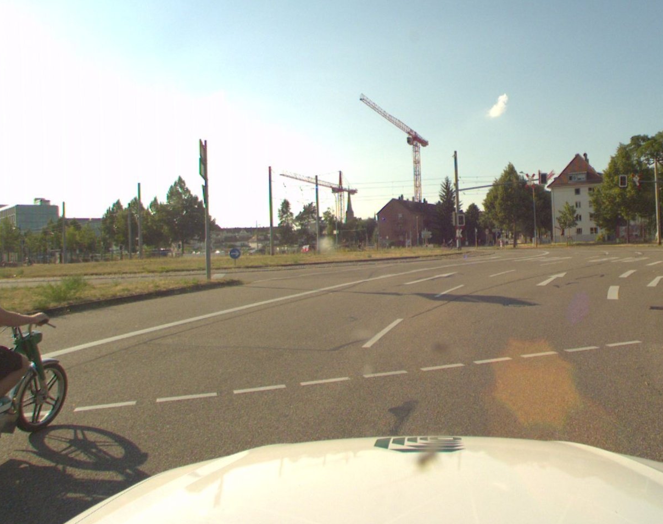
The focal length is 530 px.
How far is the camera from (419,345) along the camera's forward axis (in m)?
7.51

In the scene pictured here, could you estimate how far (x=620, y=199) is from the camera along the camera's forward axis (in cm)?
5317

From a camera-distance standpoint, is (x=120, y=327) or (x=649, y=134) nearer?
(x=120, y=327)

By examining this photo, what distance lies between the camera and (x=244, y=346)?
7965 mm

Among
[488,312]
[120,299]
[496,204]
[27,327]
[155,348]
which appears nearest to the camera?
[27,327]

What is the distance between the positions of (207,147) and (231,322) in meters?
10.9

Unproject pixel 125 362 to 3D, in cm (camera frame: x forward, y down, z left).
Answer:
(737, 125, 257)

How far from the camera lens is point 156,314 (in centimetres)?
1228

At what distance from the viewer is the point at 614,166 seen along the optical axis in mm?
56118

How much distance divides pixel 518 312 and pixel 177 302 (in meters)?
8.71

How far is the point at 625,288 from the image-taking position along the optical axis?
13199 mm

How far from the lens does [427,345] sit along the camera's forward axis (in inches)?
294

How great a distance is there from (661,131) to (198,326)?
65.3 meters

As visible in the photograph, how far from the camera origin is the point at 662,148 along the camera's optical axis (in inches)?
2193

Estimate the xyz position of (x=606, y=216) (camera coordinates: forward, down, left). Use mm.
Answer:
(67382, -5989, -37310)

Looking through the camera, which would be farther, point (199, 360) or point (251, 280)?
point (251, 280)

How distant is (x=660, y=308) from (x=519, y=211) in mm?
64134

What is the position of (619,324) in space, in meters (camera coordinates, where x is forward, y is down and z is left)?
(8.26, 1.03, -4.77)

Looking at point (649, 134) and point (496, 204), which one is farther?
point (496, 204)

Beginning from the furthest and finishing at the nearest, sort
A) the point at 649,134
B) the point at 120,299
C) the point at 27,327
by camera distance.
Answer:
1. the point at 649,134
2. the point at 120,299
3. the point at 27,327

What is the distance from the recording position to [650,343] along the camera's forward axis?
267 inches

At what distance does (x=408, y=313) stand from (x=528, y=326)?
2934mm

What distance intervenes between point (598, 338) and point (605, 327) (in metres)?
0.91
